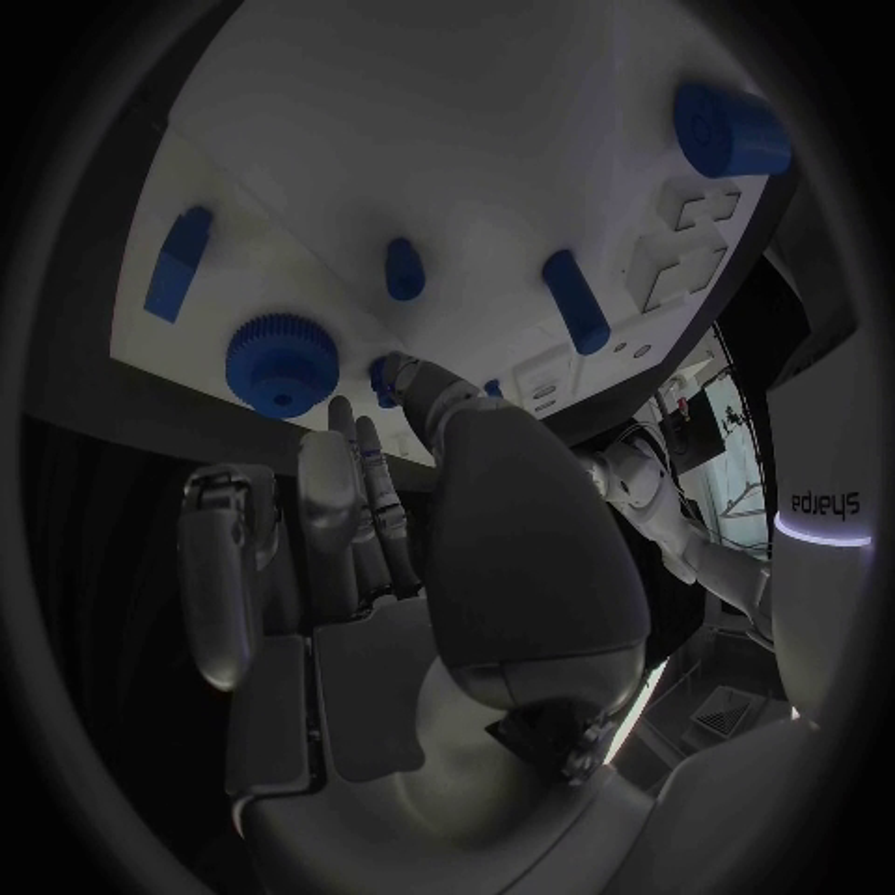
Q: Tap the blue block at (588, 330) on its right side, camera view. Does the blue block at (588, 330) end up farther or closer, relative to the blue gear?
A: Closer
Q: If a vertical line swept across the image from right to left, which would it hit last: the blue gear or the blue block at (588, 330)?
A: The blue gear
